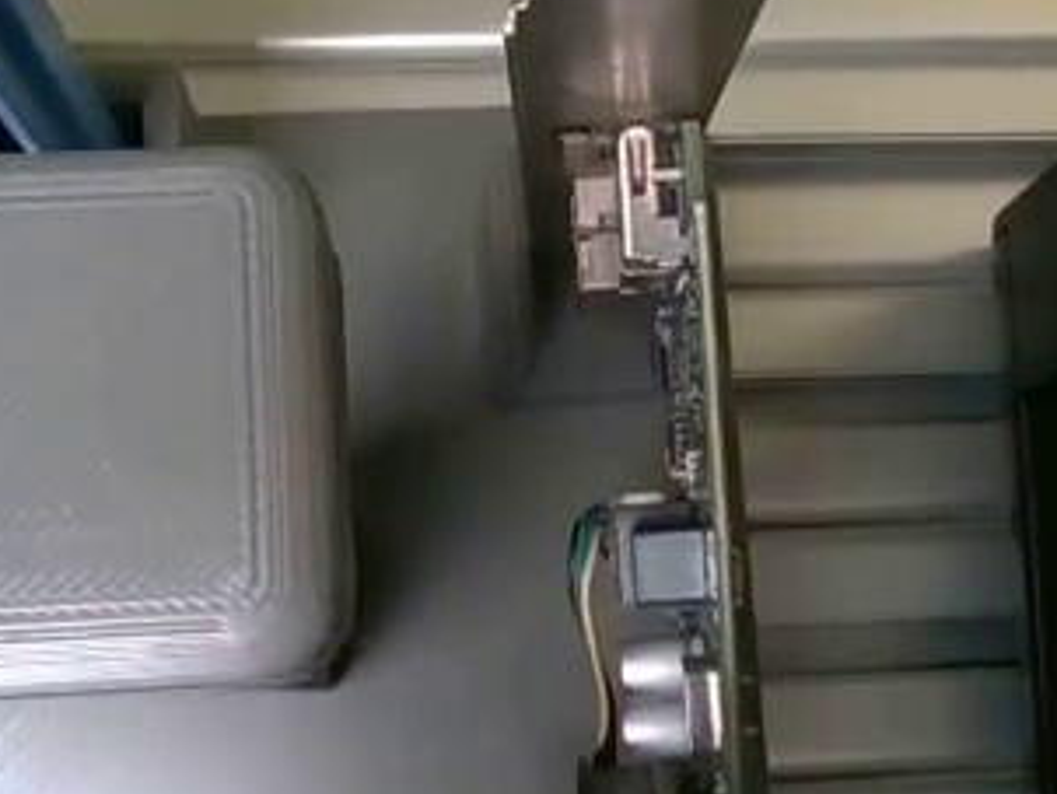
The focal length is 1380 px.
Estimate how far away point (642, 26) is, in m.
0.099
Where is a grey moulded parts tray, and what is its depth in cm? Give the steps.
Pixel: (64, 438)
Endpoints: (48, 160), (65, 691)
Apparent size = √((65 − 48)² + (691 − 160)²) = 531 px
Real size ≈ 2.7 cm
Distance from the camera = focal length × real size / apparent size = 1380 × 2.7 / 531 = 7.0 cm
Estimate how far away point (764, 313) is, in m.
0.223
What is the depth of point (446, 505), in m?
0.210
